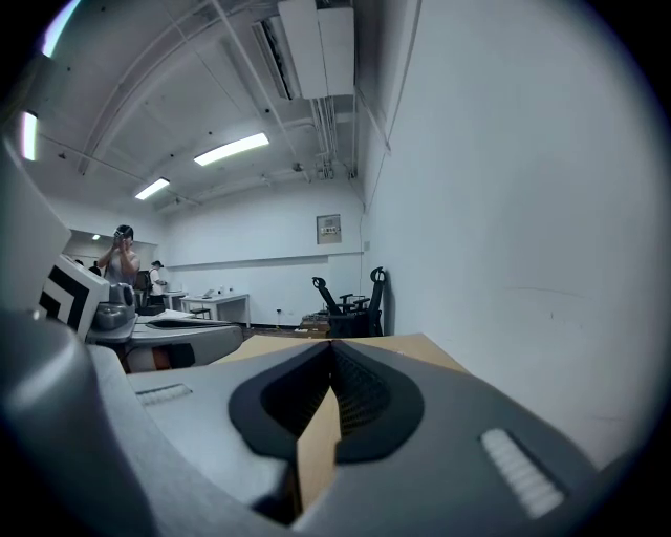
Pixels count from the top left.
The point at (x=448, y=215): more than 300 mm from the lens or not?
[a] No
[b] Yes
b
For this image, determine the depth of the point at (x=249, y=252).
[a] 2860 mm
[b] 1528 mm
a
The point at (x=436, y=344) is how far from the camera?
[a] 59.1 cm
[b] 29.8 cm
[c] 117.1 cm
a
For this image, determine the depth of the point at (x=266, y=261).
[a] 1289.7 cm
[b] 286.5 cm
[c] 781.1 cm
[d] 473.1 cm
b
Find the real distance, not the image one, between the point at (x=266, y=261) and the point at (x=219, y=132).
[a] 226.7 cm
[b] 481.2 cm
a
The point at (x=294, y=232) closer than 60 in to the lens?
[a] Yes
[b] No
b
